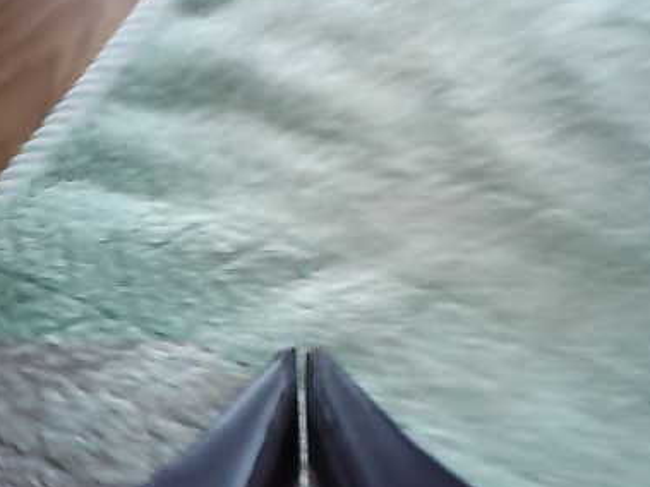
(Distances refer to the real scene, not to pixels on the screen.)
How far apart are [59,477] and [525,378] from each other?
0.128 m

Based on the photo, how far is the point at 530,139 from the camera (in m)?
0.255

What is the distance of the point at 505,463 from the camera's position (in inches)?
8.17

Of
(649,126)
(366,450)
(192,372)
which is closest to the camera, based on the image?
(366,450)

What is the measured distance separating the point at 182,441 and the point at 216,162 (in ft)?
0.296

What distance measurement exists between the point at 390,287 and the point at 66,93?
0.130 metres

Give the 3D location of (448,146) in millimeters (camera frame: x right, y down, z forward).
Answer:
(40, -31, 252)

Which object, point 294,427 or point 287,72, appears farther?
point 287,72

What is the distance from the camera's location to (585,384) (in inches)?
8.64

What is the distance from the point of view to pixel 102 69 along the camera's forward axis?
0.265 meters

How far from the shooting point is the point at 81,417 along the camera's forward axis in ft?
0.691

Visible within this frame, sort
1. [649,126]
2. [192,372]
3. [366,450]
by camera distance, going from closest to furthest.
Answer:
[366,450], [192,372], [649,126]

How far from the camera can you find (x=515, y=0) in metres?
0.284

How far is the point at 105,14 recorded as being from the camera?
27.7cm

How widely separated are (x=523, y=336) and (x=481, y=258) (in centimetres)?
2.6

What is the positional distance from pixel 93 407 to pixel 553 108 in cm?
17.3

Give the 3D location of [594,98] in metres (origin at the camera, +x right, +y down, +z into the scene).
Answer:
(0.090, -0.049, 0.266)

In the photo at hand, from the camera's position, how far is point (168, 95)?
262 mm

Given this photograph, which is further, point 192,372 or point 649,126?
point 649,126

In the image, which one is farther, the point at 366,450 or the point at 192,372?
the point at 192,372

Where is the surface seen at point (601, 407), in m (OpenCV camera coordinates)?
(0.074, 0.044, 0.217)

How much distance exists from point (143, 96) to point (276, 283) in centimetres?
8.6

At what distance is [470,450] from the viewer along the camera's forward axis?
208mm
